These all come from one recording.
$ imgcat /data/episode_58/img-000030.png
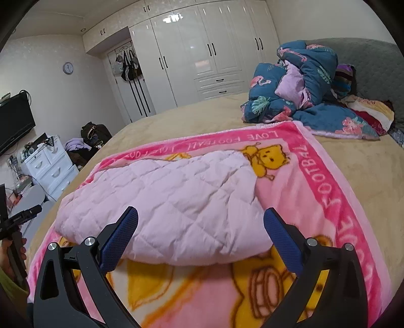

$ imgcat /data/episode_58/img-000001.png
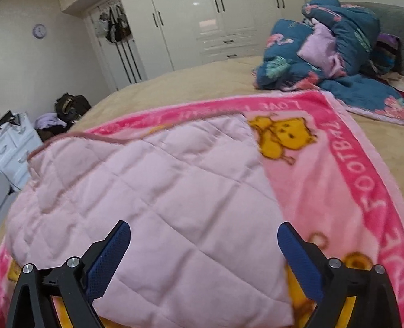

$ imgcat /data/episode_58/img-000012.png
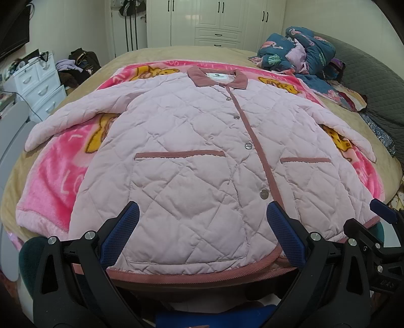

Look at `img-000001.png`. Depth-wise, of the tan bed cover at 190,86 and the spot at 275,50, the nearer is the spot at 275,50.
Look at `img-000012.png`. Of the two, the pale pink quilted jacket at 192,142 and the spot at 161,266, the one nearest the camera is the spot at 161,266.
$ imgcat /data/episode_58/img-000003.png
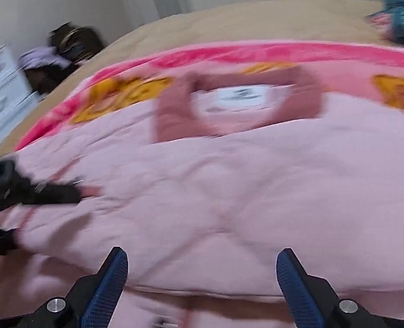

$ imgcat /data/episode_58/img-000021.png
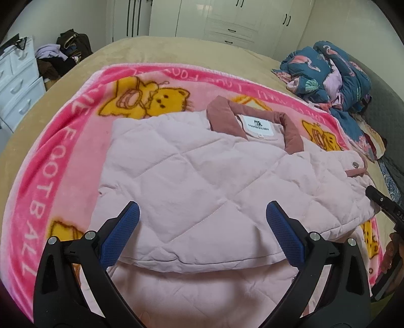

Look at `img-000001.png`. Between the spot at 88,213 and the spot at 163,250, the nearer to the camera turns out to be the spot at 163,250.
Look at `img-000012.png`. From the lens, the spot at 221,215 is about 7.3 inches away.
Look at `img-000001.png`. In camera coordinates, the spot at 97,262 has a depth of 2.6 inches.
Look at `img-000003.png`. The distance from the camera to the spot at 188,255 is 6.7 inches.
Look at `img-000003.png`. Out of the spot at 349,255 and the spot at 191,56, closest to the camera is the spot at 349,255.
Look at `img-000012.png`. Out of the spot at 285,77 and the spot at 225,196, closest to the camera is the spot at 225,196.
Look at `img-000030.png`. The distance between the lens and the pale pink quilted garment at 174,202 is 10.4 inches.
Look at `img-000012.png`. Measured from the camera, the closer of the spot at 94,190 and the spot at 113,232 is the spot at 113,232.
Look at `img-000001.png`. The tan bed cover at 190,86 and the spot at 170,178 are 33.9 inches apart.
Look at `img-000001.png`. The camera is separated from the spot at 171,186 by 7.8 inches.
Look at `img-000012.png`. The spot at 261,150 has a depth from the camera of 10.6 inches.
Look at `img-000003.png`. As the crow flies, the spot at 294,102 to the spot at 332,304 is 10.9 inches.
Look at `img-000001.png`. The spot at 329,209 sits 8.7 inches from the camera.
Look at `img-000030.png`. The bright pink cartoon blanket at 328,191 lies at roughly 11.0 inches from the camera.
